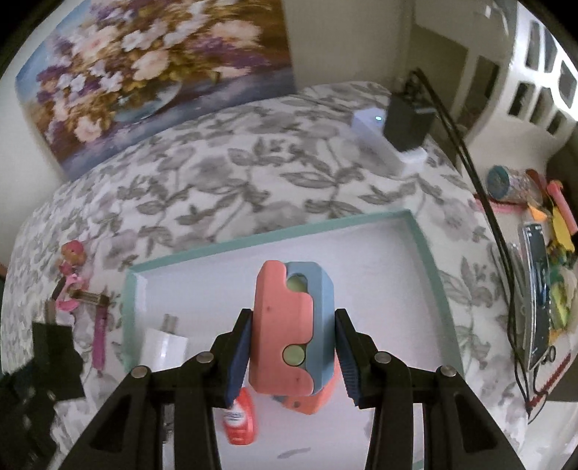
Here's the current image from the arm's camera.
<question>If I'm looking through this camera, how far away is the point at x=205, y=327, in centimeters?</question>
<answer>19.1 cm</answer>
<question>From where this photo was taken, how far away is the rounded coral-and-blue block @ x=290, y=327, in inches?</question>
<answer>4.2 in</answer>
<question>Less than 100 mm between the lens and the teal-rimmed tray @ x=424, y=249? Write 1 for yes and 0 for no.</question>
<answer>0</answer>
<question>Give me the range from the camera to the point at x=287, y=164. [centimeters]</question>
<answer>28.1 cm</answer>
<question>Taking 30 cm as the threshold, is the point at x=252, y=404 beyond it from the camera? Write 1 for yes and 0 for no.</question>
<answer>0</answer>
